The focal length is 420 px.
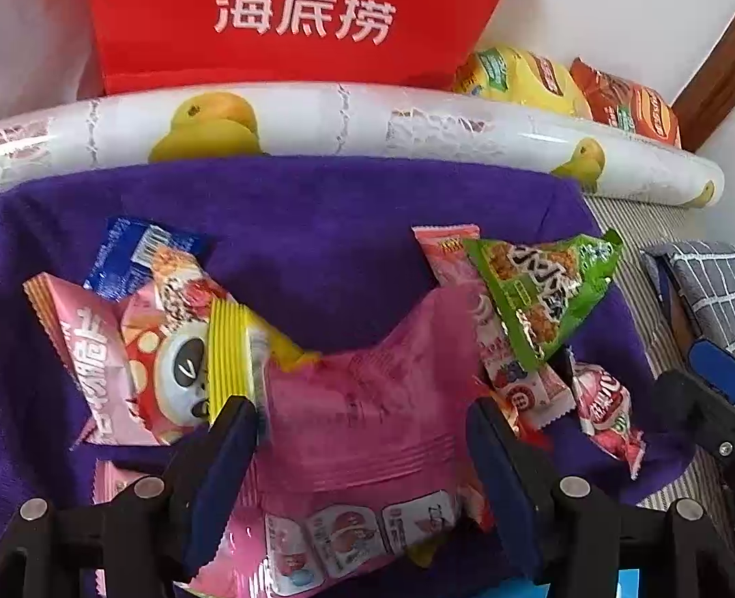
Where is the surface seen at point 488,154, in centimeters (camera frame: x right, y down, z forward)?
(7.2, -8.6, 23.3)

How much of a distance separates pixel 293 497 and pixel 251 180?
0.148m

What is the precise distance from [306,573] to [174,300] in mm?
95

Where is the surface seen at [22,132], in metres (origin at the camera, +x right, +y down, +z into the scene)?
(-0.162, -0.078, 0.136)

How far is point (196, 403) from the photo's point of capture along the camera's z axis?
0.128 m

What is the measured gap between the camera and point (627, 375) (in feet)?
0.674

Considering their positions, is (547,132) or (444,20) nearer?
(444,20)

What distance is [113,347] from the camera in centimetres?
11.5

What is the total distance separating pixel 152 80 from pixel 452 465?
238 mm

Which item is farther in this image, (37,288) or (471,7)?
(471,7)

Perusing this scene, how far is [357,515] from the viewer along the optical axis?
10.9 cm

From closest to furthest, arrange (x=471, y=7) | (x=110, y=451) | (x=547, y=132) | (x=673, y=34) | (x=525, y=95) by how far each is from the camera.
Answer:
(x=110, y=451) < (x=471, y=7) < (x=547, y=132) < (x=525, y=95) < (x=673, y=34)

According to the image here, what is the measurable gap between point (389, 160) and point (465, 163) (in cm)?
4.9

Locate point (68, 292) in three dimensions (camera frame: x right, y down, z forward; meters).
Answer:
(-0.097, -0.002, 0.111)

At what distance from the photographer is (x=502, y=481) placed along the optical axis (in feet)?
0.275

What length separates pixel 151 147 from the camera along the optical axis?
0.545ft

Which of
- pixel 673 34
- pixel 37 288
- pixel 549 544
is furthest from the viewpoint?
pixel 673 34

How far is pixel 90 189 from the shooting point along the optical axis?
0.538 feet

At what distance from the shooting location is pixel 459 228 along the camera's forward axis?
235 mm

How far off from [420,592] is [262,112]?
0.686ft

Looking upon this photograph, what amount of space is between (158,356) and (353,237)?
0.424ft

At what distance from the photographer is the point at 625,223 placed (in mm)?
331

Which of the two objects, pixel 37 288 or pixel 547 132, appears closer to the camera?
pixel 37 288
